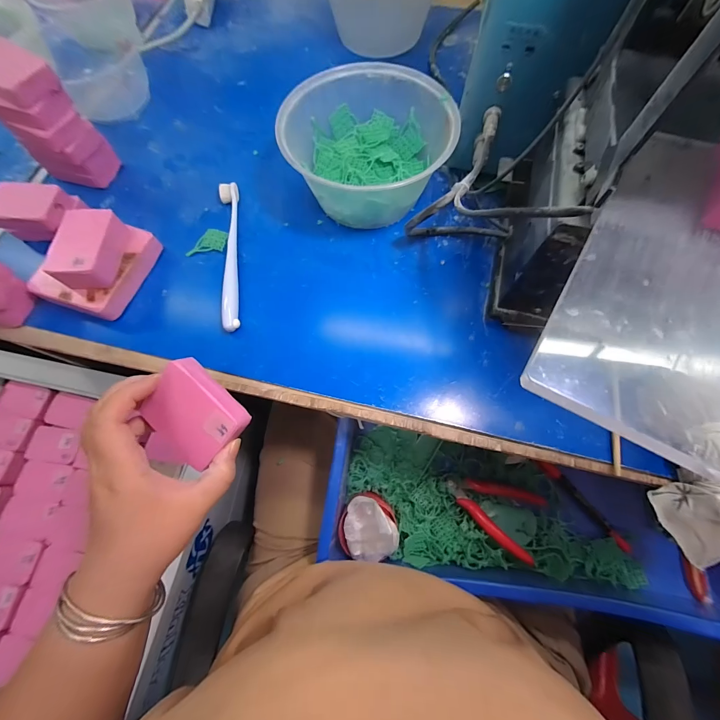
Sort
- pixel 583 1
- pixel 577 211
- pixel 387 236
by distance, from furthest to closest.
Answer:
pixel 387 236 > pixel 583 1 > pixel 577 211

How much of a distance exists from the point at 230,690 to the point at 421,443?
27.4 centimetres

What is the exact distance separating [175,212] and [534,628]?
61.7cm

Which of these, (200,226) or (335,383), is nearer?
(335,383)

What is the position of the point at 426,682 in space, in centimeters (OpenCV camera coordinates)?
(3.9, 19.1, 19.0)

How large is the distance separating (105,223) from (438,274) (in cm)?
32.2

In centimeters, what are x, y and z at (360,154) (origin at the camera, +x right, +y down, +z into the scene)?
(0.1, -22.0, 34.3)

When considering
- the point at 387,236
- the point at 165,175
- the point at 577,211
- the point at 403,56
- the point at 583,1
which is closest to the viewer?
the point at 577,211

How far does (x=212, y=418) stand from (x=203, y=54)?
1.790 ft

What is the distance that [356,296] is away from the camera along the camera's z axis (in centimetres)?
32.7

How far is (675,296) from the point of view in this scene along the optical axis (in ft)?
0.43

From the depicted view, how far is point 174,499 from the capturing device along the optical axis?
20.5cm

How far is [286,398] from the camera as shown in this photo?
29.3cm

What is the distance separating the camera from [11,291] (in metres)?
0.31

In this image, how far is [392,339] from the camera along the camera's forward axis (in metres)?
0.31

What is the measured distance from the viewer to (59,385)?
481mm

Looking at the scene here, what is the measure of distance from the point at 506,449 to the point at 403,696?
0.18 metres

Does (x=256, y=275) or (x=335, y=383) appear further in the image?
(x=256, y=275)

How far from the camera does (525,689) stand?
18.3cm

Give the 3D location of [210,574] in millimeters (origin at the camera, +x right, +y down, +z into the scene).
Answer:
(-184, 265, 395)

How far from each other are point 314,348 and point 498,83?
0.28 metres

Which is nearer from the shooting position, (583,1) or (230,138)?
(583,1)

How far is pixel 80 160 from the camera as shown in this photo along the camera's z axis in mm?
342
